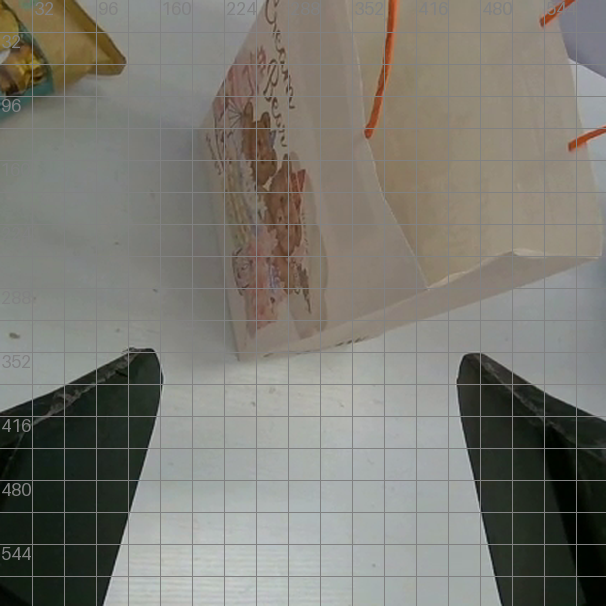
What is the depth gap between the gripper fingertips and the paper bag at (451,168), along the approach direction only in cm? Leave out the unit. 22.9
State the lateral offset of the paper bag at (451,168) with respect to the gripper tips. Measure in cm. 8.9 right
